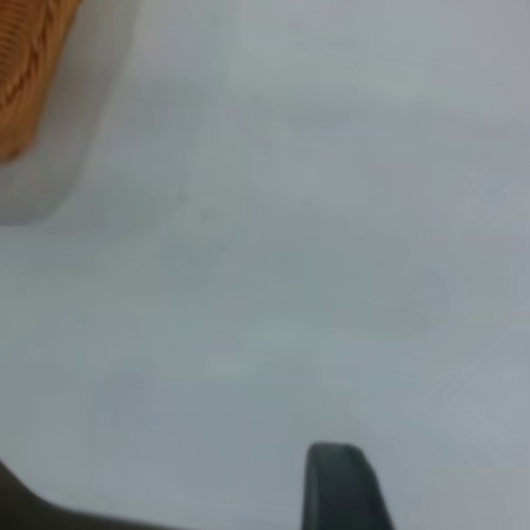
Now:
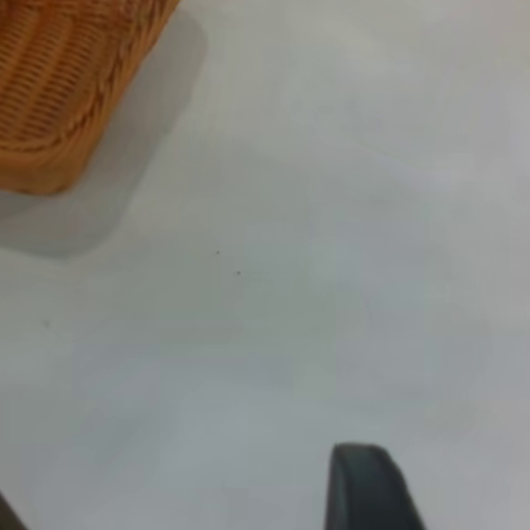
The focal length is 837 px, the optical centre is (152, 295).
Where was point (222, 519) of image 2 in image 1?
[217, 455]
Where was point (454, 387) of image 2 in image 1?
[428, 294]
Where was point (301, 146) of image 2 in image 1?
[251, 74]
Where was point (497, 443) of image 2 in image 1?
[475, 344]
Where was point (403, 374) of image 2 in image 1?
[377, 289]
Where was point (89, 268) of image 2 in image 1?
[54, 227]
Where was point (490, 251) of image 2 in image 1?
[451, 154]
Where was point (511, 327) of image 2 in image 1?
[478, 227]
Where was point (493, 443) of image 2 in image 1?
[471, 344]
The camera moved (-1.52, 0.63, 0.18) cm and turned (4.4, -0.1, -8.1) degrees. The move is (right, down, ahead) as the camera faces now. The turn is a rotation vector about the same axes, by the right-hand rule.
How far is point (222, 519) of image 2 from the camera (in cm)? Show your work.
In image 1: (217, 455)
Lens distortion: small
Without the rotation = (217, 455) rotated by (-4.4, 0.1, 8.1) degrees = (191, 530)
Disparity in x = 191 - 222 = -31 px
Pixels from centre = 191 - 152 = 39 px
Depth = (focal length * move right - pixels from centre * move ahead) / disparity = (837 * (-1.52) - 39 * 0.18) / (-31) = (-1272.24 - 7.02) / (-31) = -1279.26 / (-31) = 41.3 cm
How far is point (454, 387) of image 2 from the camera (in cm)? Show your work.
In image 1: (428, 294)
Lens distortion: small
Without the rotation = (428, 294) rotated by (-4.4, 0.1, 8.1) degrees = (424, 397)
Disparity in x = 424 - 454 = -30 px
Pixels from centre = 424 - 152 = 272 px
Depth = (focal length * move right - pixels from centre * move ahead) / disparity = (837 * (-1.52) - 272 * 0.18) / (-30) = (-1272.24 - 48.96) / (-30) = -1321.2 / (-30) = 44.0 cm
